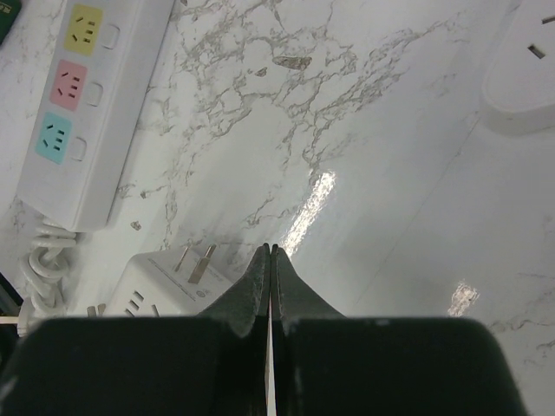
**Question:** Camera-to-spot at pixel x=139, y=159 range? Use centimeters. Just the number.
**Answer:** 26.4

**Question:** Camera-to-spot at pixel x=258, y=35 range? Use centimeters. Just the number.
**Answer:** 22.4

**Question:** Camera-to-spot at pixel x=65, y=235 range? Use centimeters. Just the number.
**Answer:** 27.8

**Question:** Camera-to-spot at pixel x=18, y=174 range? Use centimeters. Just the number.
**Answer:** 32.7

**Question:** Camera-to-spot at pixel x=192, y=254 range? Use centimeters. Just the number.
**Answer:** 23.1

